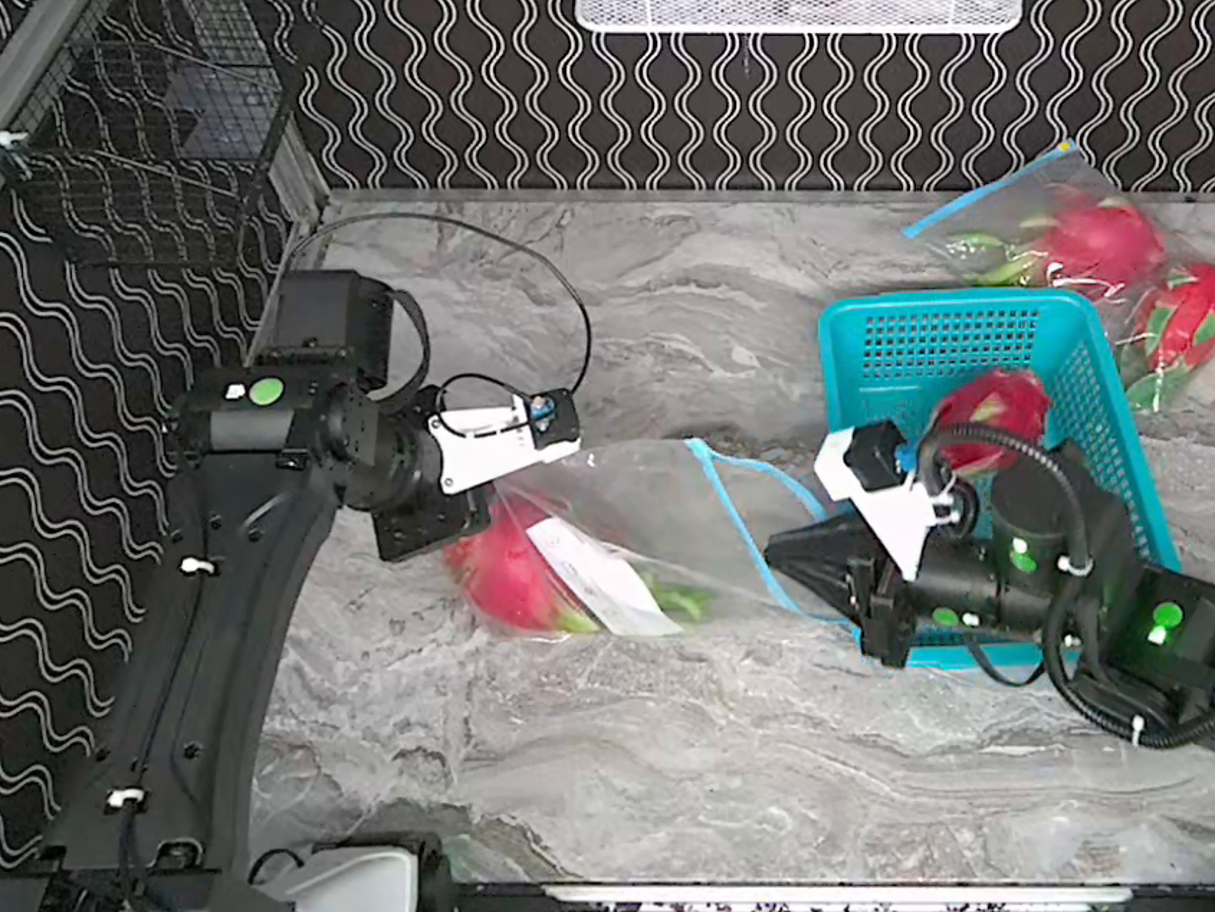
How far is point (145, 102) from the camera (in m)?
0.958
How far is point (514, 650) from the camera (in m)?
0.899
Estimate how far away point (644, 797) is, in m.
0.831
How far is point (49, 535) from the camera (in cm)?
82.5
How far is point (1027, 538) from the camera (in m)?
0.557
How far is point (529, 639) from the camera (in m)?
0.898
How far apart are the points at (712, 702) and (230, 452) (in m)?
0.495
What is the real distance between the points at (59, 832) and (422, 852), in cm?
30.4
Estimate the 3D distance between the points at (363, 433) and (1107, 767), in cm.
63.1
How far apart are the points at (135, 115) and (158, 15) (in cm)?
10.7
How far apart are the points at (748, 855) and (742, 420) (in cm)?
39.6
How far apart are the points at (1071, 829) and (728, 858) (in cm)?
26.3
